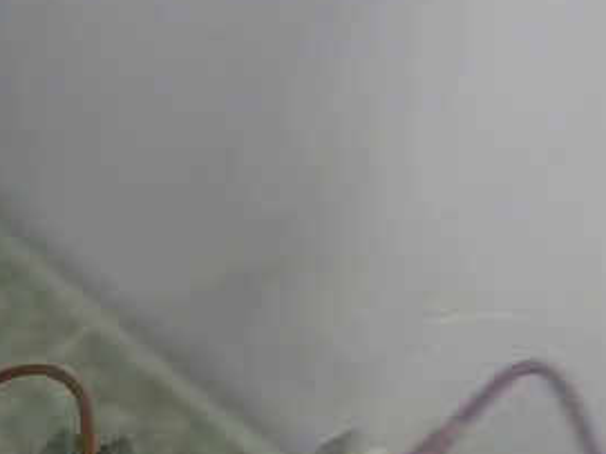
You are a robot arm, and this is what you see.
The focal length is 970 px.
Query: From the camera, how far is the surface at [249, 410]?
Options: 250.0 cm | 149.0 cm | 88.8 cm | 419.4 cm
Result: 88.8 cm
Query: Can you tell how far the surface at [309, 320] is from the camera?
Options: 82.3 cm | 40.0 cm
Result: 82.3 cm
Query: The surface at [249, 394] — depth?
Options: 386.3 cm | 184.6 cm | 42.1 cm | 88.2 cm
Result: 88.2 cm
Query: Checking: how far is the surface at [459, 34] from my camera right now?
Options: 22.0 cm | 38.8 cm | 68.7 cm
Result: 68.7 cm
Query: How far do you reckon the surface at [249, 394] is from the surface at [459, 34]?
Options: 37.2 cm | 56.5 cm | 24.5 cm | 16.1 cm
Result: 37.2 cm
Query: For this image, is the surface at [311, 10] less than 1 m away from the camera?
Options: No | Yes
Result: Yes
